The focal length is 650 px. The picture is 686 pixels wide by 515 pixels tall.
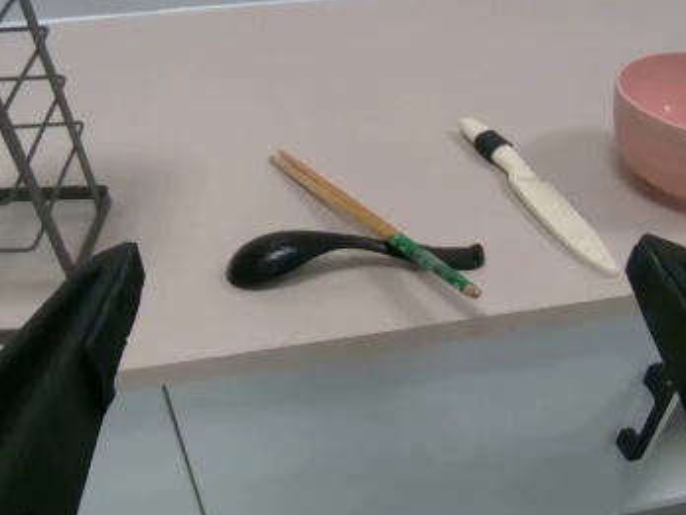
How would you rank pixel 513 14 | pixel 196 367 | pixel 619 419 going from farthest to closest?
pixel 513 14 → pixel 619 419 → pixel 196 367

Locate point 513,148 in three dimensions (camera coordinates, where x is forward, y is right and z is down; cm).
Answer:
(51.9, 13.5, -8.5)

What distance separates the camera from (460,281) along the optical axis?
37.2cm

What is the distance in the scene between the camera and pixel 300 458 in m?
0.463

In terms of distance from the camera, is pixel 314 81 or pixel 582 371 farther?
pixel 314 81

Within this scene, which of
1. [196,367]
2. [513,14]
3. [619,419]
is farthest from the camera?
[513,14]

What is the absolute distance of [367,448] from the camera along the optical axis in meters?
0.471

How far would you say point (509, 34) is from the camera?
748mm

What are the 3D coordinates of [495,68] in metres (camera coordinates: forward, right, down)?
(0.677, 0.156, -0.192)

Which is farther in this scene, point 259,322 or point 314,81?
point 314,81

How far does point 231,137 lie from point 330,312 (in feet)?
0.780

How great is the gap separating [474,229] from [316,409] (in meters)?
0.165

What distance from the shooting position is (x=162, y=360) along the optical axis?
0.366 m

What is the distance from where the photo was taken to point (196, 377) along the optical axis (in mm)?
370

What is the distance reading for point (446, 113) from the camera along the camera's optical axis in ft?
1.959

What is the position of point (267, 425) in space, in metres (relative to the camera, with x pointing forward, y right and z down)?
(0.429, -0.051, 0.113)

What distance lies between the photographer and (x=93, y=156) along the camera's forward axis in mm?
547

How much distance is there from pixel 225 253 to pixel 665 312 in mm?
352

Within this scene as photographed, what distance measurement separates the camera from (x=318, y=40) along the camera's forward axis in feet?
2.444

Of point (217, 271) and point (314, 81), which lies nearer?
point (217, 271)

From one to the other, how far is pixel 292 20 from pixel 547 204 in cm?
45.6

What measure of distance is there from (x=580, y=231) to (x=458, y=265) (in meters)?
0.092

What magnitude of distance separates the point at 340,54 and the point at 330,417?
1.399 ft
